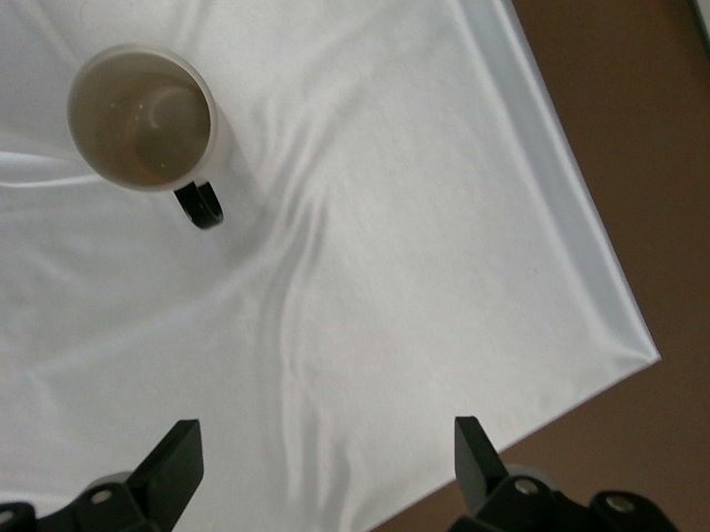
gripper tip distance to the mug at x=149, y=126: 306 millimeters
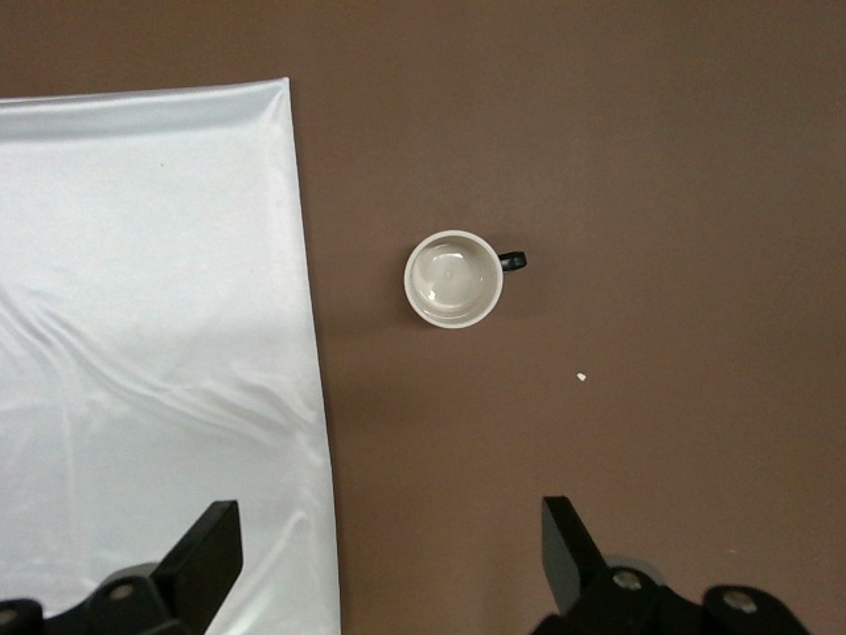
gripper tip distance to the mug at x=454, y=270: 424 millimeters
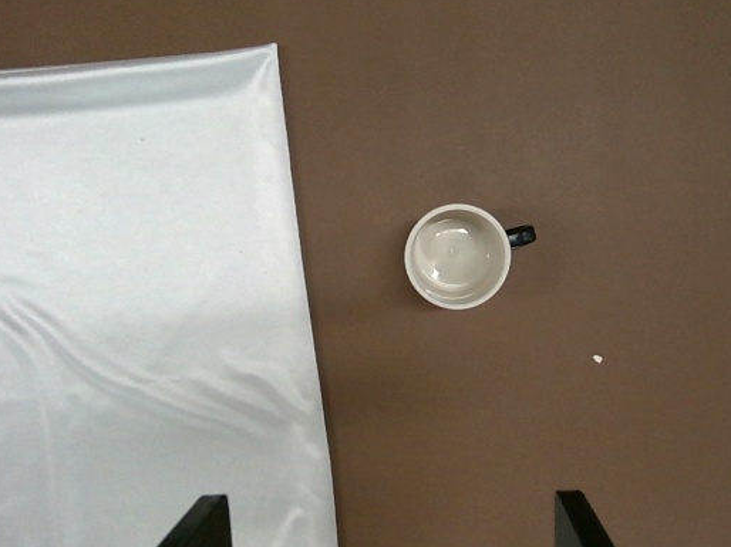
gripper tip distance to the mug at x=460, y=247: 424 millimeters
